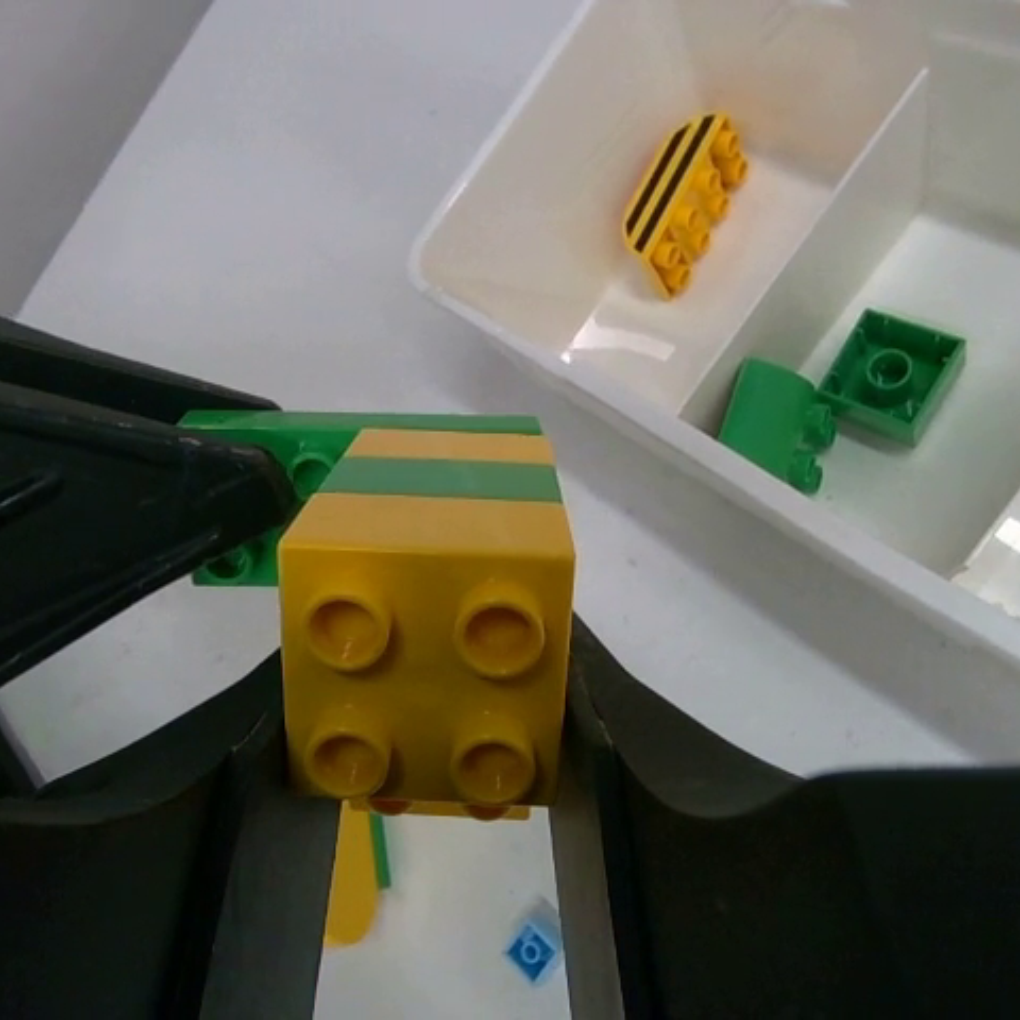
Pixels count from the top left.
To make the green lego located at x=893, y=370 bump the yellow lego located at x=676, y=207 by a sideways shove, should the shove go rightward or leftward, as the camera sees it?
a) rightward
b) leftward
b
If an outpainting tool extended the scene outward past the green lego located at x=893, y=370, away from the yellow lego located at x=676, y=207, which border would grow, right or left?
a) left
b) right
b
